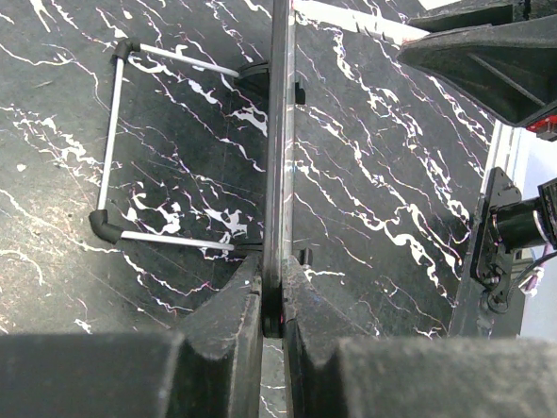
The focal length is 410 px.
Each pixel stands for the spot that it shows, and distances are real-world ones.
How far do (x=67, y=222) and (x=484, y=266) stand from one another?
473 mm

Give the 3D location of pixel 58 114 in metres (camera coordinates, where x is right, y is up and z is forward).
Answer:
(-0.150, 0.064, 0.277)

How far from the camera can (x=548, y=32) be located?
7.04 inches

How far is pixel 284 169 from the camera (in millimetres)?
125

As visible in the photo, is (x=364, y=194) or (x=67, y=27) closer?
(x=67, y=27)

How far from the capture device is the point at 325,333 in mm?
76

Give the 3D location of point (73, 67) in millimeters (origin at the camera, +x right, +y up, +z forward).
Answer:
(-147, 102, 292)

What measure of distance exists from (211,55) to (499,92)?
0.242 metres

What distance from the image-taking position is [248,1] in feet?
1.344

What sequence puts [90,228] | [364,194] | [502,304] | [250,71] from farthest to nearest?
[502,304]
[364,194]
[250,71]
[90,228]

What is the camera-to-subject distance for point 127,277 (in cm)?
27.4

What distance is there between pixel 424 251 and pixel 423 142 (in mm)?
145

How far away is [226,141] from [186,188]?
60mm

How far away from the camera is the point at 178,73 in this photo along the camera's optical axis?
340 millimetres

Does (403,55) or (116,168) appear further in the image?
(116,168)

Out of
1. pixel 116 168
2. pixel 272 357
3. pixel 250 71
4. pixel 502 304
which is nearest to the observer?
pixel 116 168

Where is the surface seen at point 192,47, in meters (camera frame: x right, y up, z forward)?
(-0.075, 0.141, 0.356)

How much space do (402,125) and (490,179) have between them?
18.7 centimetres

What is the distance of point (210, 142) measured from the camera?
1.115ft

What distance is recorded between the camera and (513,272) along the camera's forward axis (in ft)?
1.800

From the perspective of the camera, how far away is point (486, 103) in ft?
0.744

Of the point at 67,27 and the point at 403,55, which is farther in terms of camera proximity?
the point at 67,27

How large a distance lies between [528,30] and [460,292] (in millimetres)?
359
